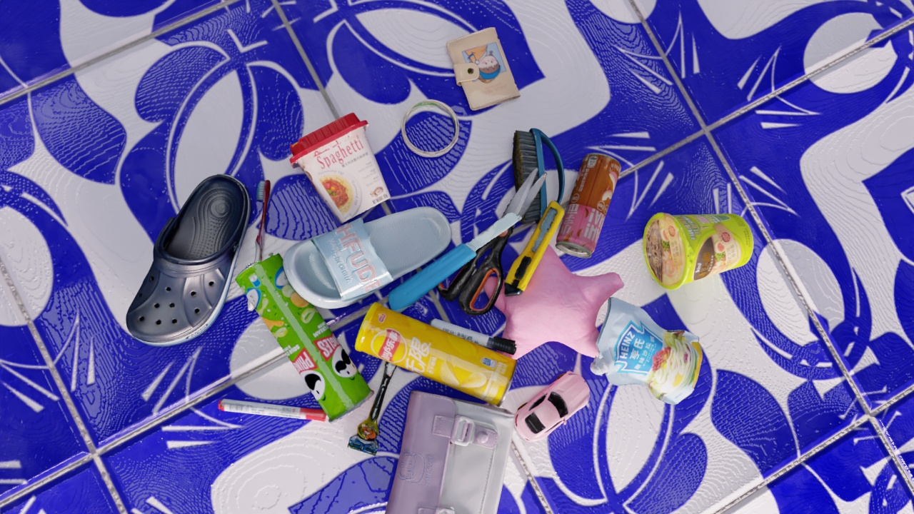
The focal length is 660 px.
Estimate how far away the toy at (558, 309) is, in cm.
91.7
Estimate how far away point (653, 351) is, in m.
0.89
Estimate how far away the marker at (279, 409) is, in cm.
89.8
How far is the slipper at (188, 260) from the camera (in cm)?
87.6
